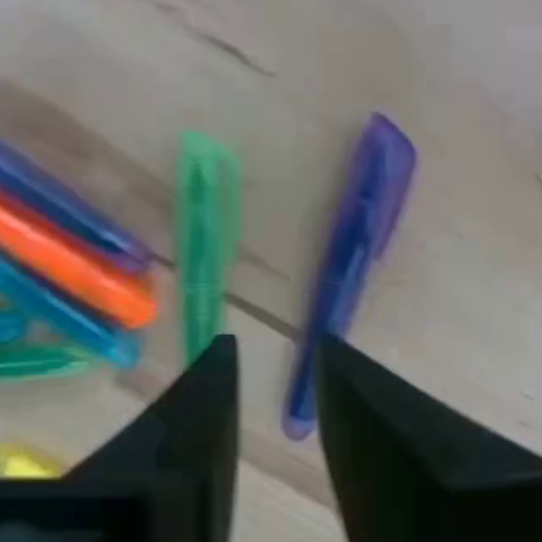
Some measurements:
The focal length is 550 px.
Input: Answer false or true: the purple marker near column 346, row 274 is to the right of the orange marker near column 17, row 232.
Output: True
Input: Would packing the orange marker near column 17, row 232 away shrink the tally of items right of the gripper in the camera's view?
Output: No
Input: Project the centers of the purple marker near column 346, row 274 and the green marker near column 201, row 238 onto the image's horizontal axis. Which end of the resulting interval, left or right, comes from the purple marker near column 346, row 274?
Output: Right
